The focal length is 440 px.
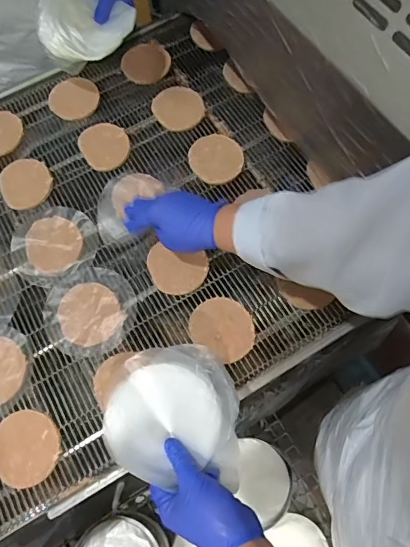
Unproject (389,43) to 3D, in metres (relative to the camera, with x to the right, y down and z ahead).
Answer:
(0.179, -0.223, 0.423)

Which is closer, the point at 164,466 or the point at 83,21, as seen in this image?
the point at 164,466

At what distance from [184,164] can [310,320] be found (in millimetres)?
299

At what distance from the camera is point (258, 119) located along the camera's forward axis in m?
0.699

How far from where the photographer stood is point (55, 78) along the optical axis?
74.2cm

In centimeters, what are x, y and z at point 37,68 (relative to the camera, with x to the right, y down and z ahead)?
(-32.4, -39.6, 84.4)

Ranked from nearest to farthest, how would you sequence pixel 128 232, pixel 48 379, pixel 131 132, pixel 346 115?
pixel 346 115 → pixel 48 379 → pixel 128 232 → pixel 131 132

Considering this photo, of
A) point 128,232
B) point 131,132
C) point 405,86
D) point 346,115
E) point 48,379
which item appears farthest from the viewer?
point 131,132

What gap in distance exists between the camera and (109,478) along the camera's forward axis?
20.08 inches

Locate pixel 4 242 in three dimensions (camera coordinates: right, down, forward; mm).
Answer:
(-292, -45, 636)

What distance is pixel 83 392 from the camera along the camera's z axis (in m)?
0.552

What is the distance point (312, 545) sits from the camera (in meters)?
0.741

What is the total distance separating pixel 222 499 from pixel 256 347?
189 mm

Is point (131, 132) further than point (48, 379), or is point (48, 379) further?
point (131, 132)

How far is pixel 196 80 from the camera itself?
29.08 inches

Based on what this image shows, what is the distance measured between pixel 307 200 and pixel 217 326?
21.1cm

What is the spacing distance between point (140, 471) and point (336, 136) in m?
0.439

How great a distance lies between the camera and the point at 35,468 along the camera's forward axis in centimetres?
51.5

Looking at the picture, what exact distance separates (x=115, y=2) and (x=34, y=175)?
0.294 meters

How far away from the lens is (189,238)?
0.542 m

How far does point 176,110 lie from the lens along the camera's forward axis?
70.3cm

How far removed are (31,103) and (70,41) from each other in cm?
14.8
